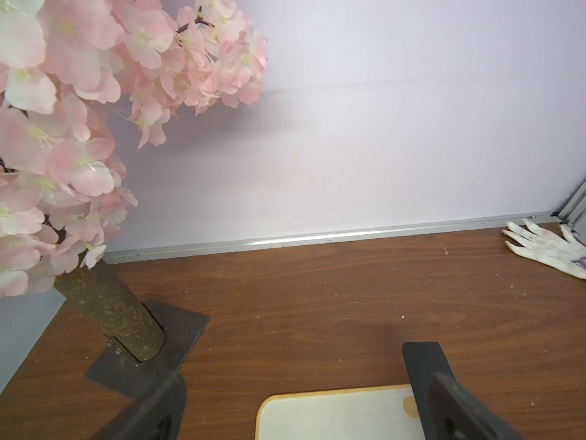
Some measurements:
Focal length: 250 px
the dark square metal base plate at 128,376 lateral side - left
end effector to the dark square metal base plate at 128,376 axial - 18 cm
